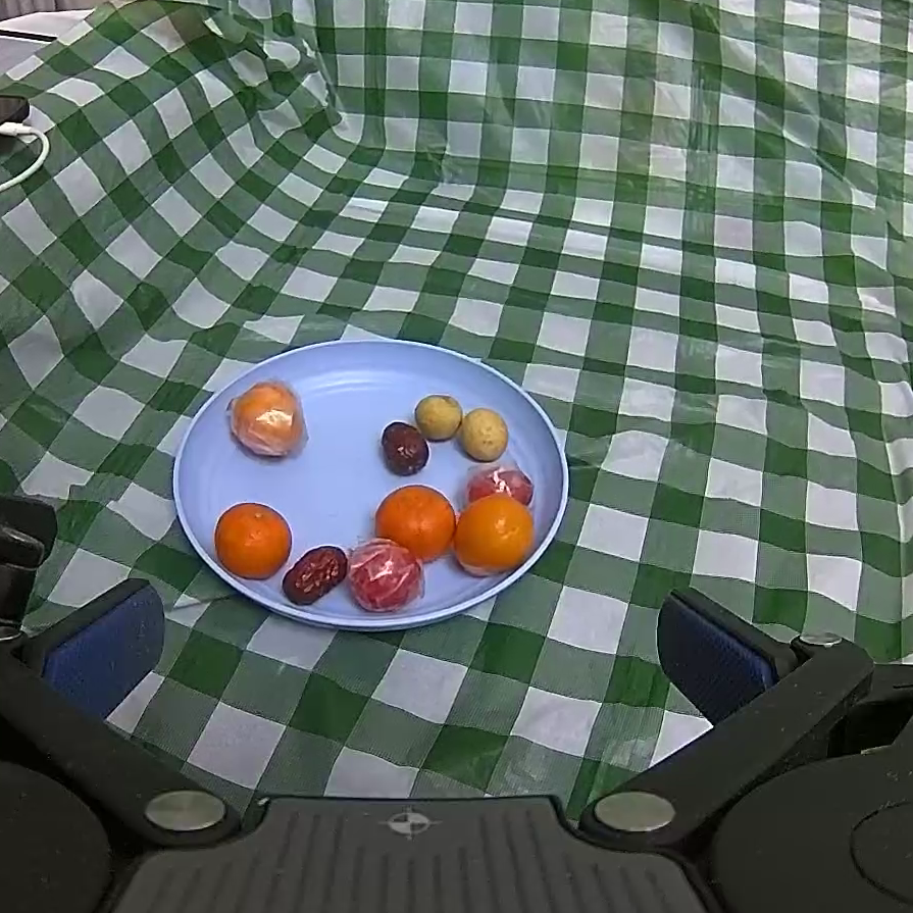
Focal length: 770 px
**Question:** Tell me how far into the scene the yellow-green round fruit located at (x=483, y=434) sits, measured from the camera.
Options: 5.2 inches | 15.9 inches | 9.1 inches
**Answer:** 15.9 inches

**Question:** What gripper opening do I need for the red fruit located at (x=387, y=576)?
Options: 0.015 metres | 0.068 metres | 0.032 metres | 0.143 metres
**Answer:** 0.032 metres

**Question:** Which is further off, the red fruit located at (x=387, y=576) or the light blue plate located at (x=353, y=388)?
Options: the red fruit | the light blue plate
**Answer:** the light blue plate

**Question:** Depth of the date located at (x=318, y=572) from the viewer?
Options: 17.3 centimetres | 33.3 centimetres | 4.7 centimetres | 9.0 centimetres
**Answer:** 33.3 centimetres

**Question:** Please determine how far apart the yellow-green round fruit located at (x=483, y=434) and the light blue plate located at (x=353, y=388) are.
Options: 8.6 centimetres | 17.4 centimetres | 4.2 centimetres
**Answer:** 8.6 centimetres

